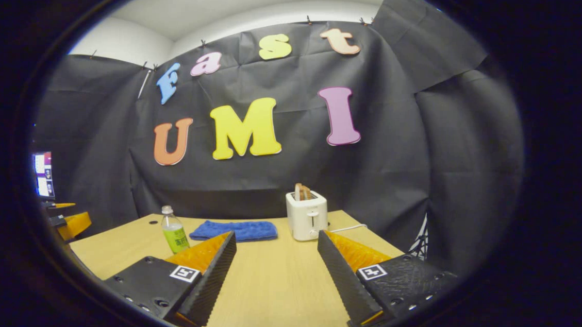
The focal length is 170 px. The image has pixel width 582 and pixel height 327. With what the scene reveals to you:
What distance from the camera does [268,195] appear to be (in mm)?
734

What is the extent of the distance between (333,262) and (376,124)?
712 millimetres

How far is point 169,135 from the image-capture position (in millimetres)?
797

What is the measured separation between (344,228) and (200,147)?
0.800 metres

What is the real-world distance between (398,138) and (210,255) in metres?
0.780

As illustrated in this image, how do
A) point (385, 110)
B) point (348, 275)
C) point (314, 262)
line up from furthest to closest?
point (385, 110), point (314, 262), point (348, 275)

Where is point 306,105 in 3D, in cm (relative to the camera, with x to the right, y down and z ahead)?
(7.7, -30.7, 73.5)

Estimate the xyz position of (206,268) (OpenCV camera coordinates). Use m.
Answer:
(-0.051, 0.077, 0.075)

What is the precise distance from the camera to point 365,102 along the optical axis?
0.671 m

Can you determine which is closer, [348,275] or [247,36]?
[348,275]

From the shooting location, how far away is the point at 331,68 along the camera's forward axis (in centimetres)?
72.3

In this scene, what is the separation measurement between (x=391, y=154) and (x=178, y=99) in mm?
1264

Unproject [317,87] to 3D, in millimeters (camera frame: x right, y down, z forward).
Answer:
(136, -421, 733)

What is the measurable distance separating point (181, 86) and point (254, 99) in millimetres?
601

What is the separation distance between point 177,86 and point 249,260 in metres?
1.237

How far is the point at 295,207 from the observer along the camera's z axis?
496mm

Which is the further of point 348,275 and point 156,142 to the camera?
point 156,142

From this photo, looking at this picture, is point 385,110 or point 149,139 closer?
point 385,110

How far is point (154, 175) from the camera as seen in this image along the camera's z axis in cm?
75.9

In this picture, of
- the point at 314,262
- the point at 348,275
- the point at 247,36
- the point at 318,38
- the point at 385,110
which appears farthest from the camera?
the point at 247,36

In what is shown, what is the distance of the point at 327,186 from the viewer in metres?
0.722

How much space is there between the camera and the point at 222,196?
0.743 m

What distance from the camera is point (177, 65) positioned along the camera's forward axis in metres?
0.871
